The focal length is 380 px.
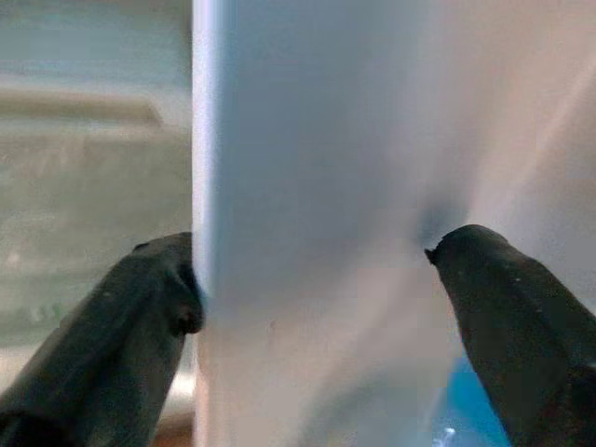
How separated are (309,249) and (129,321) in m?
0.041

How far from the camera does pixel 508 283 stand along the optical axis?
0.070m

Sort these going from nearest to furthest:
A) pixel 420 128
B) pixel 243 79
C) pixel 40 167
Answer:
1. pixel 243 79
2. pixel 420 128
3. pixel 40 167

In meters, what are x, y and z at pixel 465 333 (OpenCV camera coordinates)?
(0.040, 0.027, 0.086)

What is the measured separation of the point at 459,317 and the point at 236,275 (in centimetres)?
5.4

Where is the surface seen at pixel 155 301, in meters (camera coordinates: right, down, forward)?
(-0.025, 0.015, 0.067)

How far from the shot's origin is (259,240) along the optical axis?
0.261 ft

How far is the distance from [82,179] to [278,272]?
22.5 centimetres

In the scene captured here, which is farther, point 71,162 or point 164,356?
point 71,162

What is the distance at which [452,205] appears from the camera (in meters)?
0.098

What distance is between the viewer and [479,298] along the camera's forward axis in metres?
0.079

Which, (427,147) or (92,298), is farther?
(427,147)

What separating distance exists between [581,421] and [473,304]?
0.094 feet

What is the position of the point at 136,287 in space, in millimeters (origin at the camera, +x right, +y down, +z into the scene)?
(-29, 12, 66)

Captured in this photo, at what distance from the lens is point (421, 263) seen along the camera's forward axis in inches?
4.05

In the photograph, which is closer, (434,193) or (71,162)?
(434,193)

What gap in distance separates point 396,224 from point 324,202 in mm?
24

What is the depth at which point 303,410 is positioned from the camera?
0.119 metres

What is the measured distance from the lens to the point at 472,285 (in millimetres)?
81

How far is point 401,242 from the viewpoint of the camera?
98mm

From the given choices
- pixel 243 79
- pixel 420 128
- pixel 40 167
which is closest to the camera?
pixel 243 79

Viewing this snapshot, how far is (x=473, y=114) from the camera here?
88mm

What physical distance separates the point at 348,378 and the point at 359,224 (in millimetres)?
55
